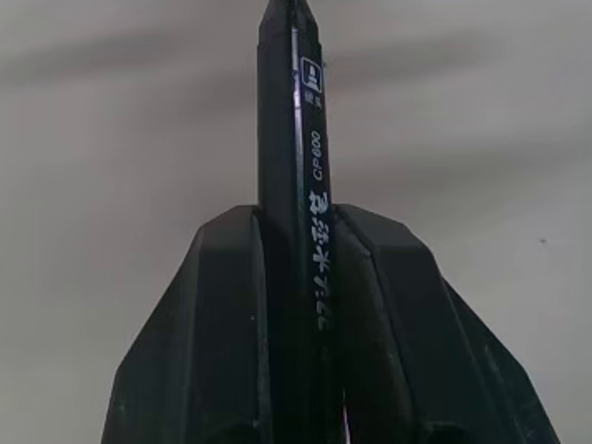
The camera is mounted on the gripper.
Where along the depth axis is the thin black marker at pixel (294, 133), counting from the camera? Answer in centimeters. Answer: ~9.5 cm
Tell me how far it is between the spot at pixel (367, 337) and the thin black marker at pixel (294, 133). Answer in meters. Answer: ~0.035 m
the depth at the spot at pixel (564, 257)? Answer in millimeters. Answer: ~173 mm
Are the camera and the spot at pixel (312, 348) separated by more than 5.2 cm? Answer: yes
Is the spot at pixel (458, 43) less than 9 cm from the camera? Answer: no
